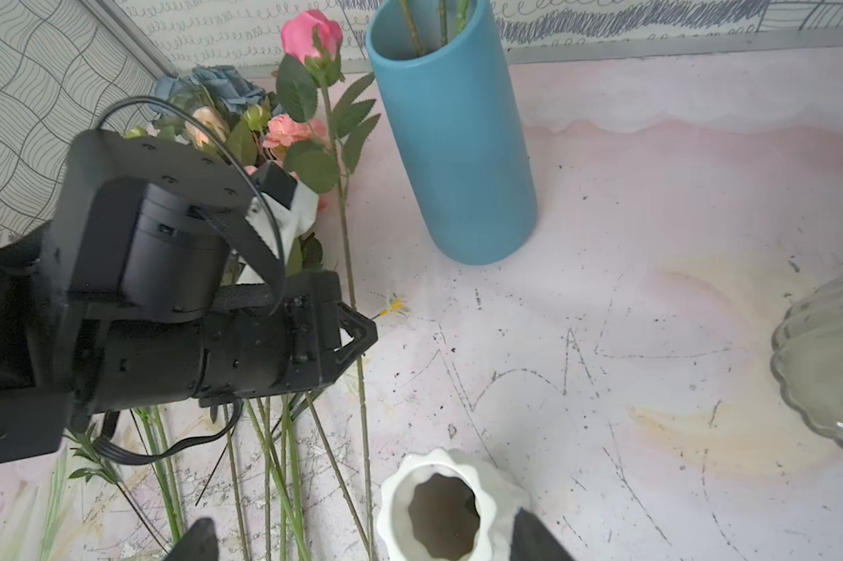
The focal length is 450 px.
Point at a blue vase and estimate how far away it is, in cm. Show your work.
Location: (447, 92)
Edge pixels: (394, 135), (515, 102)
Span in pixels = √((515 - 394)² + (135 - 102)²) = 125 px
Actual span ≈ 7.8 cm
Distance = focal length × actual span / span in pixels = 450 × 7.8 / 125 = 28.1 cm
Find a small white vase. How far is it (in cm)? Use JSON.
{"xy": [447, 545], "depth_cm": 19.8}
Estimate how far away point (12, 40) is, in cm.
60.5
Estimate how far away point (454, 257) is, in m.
0.417
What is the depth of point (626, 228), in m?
0.380
